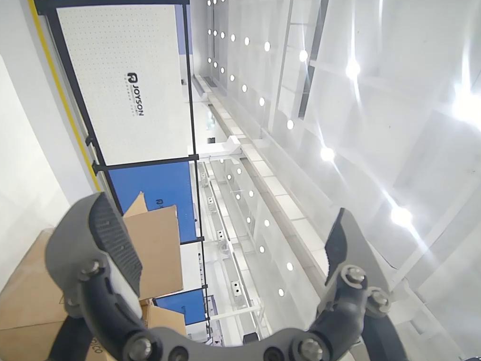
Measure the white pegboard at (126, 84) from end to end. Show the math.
Real size ~ 142.3 cm
Opposite edges: (115, 5), (138, 161)
Size in pixels = sqrt((138 - 115)**2 + (161 - 5)**2) = 158 px
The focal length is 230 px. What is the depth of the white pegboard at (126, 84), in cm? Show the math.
Depth = focal length * real size / size in pixels = 230 * 142.3 / 158 = 207.1 cm
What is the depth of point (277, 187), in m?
5.760
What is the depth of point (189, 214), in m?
3.338
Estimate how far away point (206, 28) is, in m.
7.679
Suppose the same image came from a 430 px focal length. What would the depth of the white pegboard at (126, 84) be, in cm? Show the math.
Depth = focal length * real size / size in pixels = 430 * 142.3 / 158 = 387.3 cm
